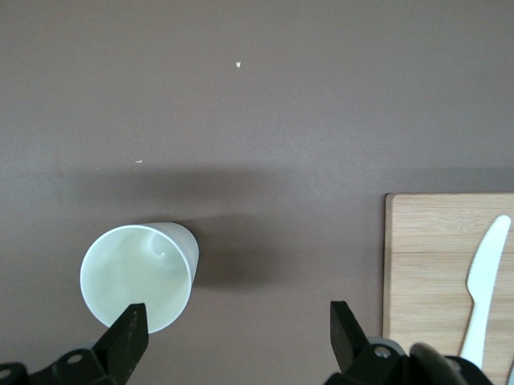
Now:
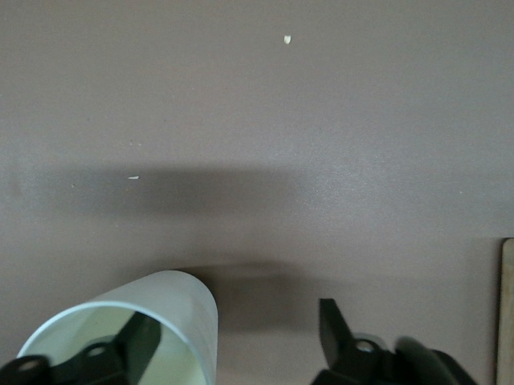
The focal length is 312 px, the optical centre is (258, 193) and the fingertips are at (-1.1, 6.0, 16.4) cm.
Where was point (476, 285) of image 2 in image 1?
[370, 225]
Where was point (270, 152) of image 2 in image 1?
[230, 146]
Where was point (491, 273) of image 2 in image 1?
[378, 217]
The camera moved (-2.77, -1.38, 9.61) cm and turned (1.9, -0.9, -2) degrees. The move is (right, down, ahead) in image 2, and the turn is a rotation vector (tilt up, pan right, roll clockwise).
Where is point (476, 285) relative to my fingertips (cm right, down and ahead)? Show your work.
In image 1: (370, 225)
Lens distortion: small
Corrected for the turn = (370, 225) rotated by (-1.9, 0.9, 2) degrees = (375, 240)
Parallax in x = 375 - 476 = -101 px
Pixels from centre = 375 - 258 = 117 px
Depth = (focal length * move right - pixels from centre * move ahead) / parallax = (312 * (-2.77) - 117 * 9.61) / (-101) = (-864.24 - 1124.37) / (-101) = -1988.61 / (-101) = 19.7 cm
Right of the camera: about 14.0 cm
Down from the camera: about 5.9 cm
From the fingertips = (right, down, depth) - fingertips = (14.0, 5.9, 19.7) - (-1.1, 6.0, 16.4) = (15.1, -0.1, 3.3) cm
Between the fingers? no
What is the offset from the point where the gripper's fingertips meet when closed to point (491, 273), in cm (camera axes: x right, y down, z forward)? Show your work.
In image 1: (378, 217)
Lens distortion: small
Corrected for the turn = (378, 217) rotated by (-1.9, 0.9, 2) degrees = (383, 232)
Parallax in x = 383 - 491 = -108 px
Pixels from centre = 383 - 258 = 125 px
Depth = (focal length * move right - pixels from centre * move ahead) / parallax = (312 * (-2.77) - 125 * 9.61) / (-108) = (-864.24 - 1201.25) / (-108) = -2065.49 / (-108) = 19.1 cm
Right of the camera = (x - centre x) * depth / focal length = (491 - 258) * 19.1 / 312 = 14.3 cm
Down from the camera = (y - centre y) * depth / focal length = (273 - 193) * 19.1 / 312 = 4.9 cm
From the fingertips = (right, down, depth) - fingertips = (14.3, 4.9, 19.1) - (-1.1, 6.0, 16.4) = (15.4, -1.1, 2.7) cm
Between the fingers? no
